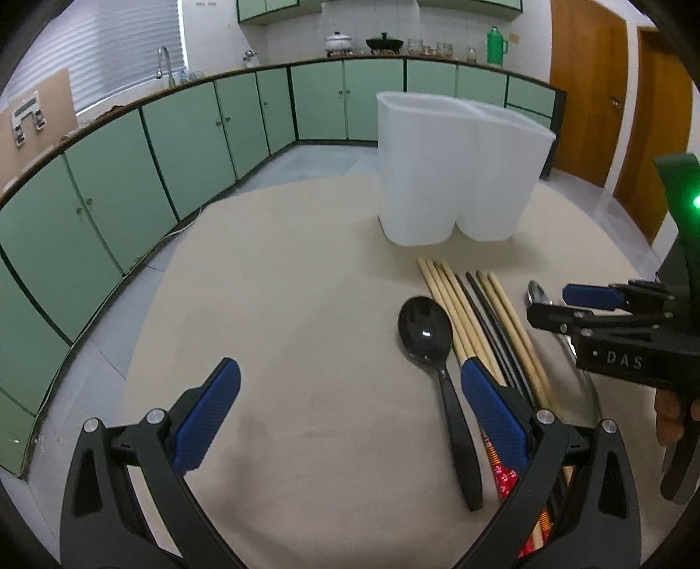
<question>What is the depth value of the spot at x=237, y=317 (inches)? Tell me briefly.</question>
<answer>Roughly 7 inches from the viewpoint.</answer>
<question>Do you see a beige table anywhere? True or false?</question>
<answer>true</answer>
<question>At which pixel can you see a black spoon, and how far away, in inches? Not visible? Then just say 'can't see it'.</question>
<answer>x=432, y=350, 6 inches</answer>
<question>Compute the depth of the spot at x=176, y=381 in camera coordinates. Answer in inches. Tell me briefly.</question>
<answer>I'd say 6 inches.</answer>
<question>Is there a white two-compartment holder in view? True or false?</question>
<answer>true</answer>
